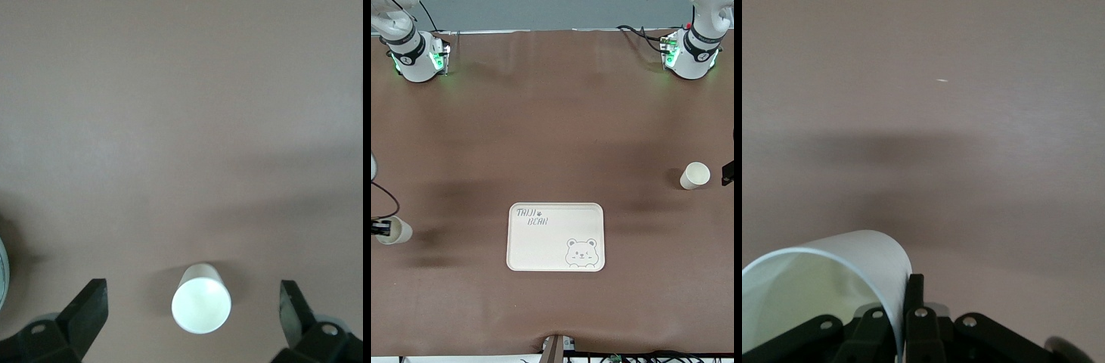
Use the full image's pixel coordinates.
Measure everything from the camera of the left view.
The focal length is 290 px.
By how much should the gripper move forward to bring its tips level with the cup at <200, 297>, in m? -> roughly 0.204 m
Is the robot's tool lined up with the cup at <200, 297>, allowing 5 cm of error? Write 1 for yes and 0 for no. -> 0
